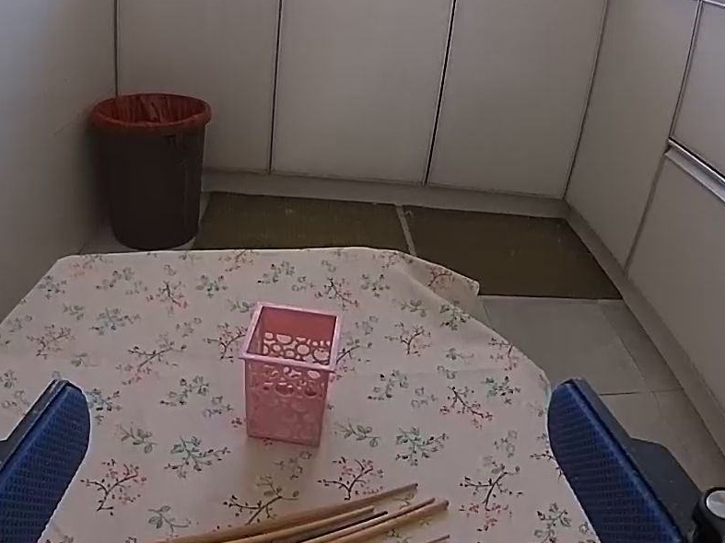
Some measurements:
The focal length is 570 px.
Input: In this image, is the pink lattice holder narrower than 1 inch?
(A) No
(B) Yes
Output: (A) No
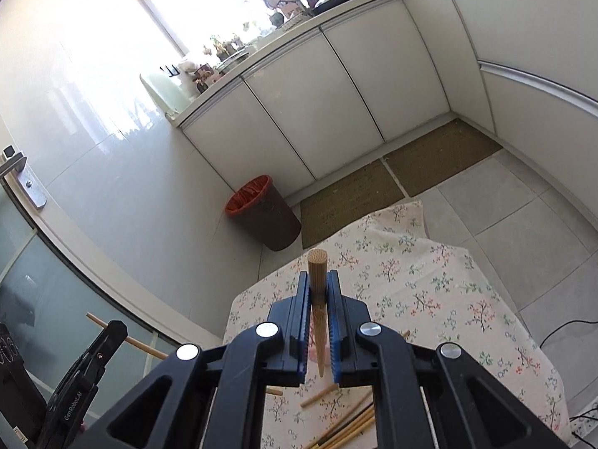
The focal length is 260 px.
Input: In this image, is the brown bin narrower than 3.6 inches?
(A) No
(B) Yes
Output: (A) No
